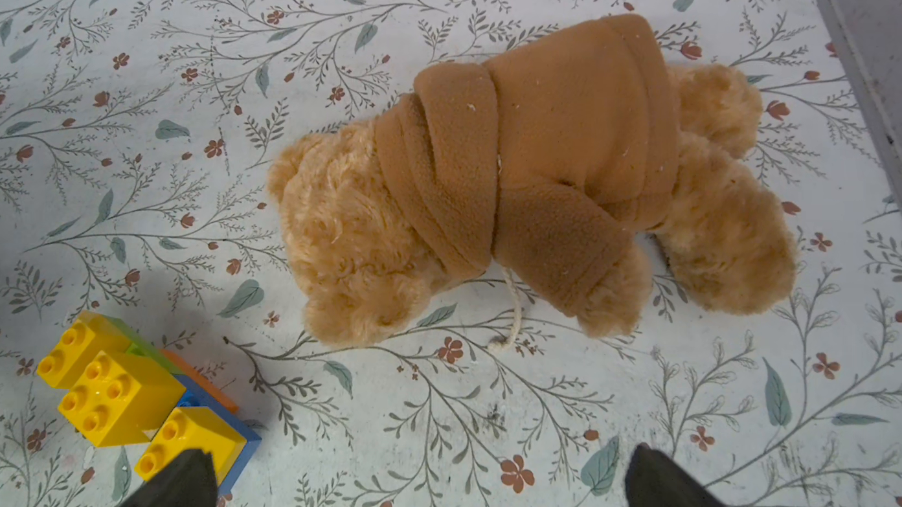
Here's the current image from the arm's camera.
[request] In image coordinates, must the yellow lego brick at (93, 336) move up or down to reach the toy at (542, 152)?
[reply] Up
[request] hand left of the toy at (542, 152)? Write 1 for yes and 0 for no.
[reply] 1
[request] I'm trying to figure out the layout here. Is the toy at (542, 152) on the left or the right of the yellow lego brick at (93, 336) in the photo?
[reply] Right
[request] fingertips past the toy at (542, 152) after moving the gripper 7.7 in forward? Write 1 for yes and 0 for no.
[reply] 1
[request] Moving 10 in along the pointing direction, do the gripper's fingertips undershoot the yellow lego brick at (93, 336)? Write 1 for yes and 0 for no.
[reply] 0
